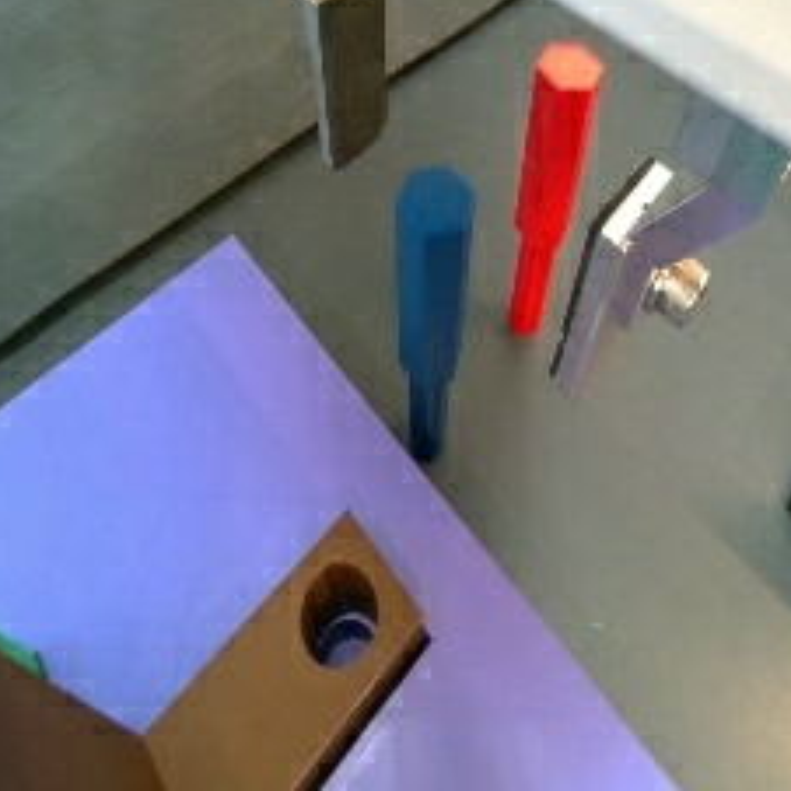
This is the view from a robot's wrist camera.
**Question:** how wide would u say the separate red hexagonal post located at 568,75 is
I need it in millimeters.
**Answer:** Roughly 20 mm.

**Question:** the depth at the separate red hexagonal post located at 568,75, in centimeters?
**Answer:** Roughly 18.1 cm.

